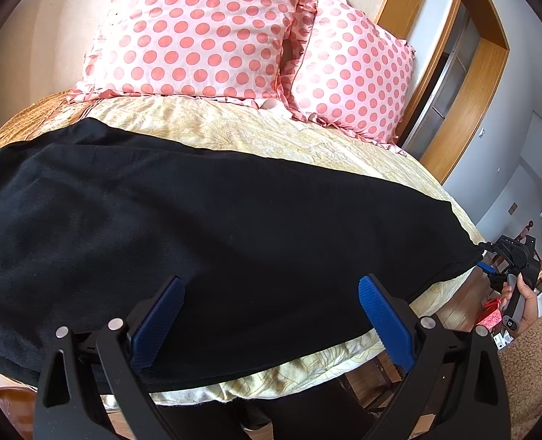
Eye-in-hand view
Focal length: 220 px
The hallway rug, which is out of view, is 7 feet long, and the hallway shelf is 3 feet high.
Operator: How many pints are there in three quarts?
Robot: There are six pints in three quarts.
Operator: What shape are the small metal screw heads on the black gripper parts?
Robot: Round
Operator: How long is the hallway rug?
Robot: 7 feet
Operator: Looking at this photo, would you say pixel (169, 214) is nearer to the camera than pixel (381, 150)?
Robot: Yes
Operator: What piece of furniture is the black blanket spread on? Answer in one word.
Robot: Bed
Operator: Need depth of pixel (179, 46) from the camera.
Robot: 12.1 inches
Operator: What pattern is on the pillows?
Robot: The pillows have a pattern of pinkish-red dots on a pale background.
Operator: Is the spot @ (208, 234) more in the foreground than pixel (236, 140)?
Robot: Yes
